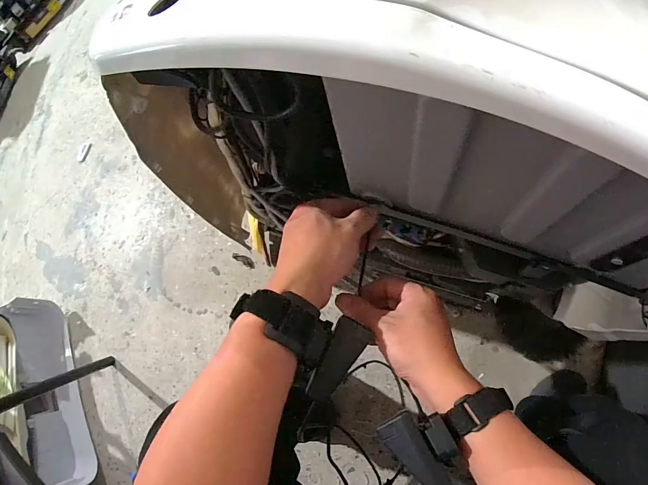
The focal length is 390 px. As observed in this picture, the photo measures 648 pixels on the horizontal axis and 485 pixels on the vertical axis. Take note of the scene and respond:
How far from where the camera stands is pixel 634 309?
1.544ft

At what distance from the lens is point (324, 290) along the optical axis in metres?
0.29

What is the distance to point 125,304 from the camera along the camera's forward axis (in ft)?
2.73

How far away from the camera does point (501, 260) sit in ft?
1.29

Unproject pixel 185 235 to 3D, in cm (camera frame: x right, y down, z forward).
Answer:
(-31.2, -2.4, 82.6)

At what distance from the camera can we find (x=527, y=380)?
649 millimetres

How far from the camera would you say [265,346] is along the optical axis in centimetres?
24.9

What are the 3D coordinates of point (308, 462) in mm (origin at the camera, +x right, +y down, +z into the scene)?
(-55, 435, 692)

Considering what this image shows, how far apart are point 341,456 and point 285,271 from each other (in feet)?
1.82

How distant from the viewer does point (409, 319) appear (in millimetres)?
293

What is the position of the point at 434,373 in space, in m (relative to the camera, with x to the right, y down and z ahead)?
(0.080, 0.097, 0.264)

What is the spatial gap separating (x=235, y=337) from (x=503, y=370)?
60.6 cm

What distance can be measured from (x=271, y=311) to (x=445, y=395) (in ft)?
0.46

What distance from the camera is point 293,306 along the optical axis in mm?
266

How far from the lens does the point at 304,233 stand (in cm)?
29.7
